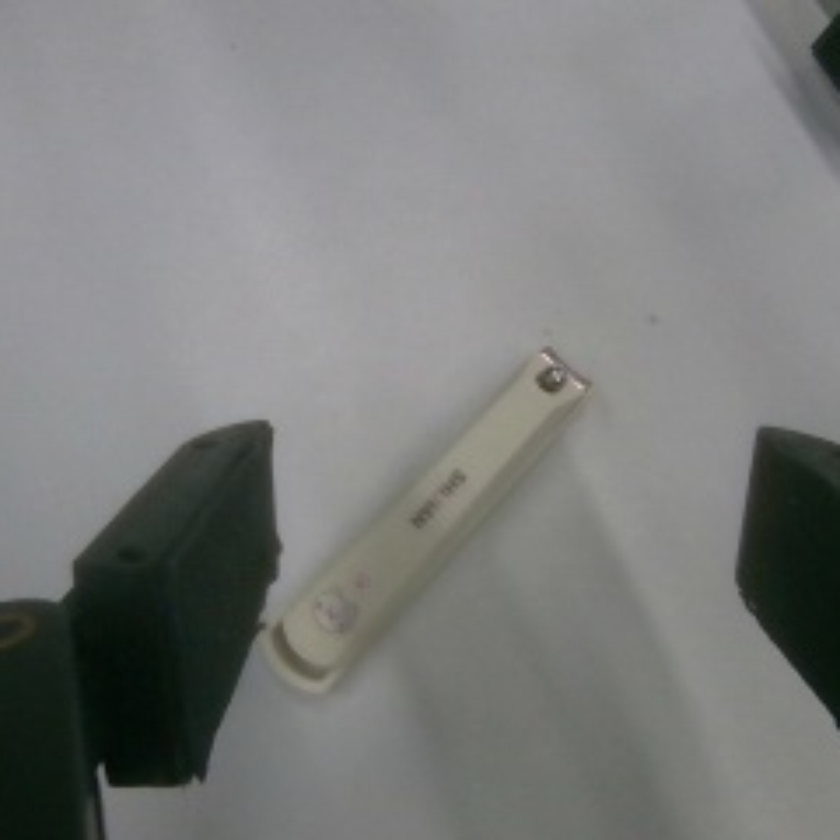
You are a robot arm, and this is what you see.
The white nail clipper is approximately 1.2 cm in width.
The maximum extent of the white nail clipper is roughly 7.0 cm.
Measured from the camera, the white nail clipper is 12.2 cm away.
